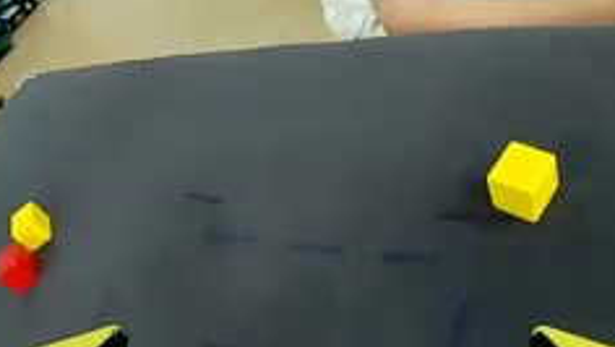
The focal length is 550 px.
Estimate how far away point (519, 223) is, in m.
0.311
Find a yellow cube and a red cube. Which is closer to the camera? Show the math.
Yellow cube: pixel (525, 173), depth ≈ 29.8 cm
Red cube: pixel (14, 267), depth ≈ 42.7 cm
Comparison: 29.8 < 42.7
Closer to the camera: yellow cube
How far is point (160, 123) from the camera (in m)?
0.532
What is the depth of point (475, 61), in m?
0.421
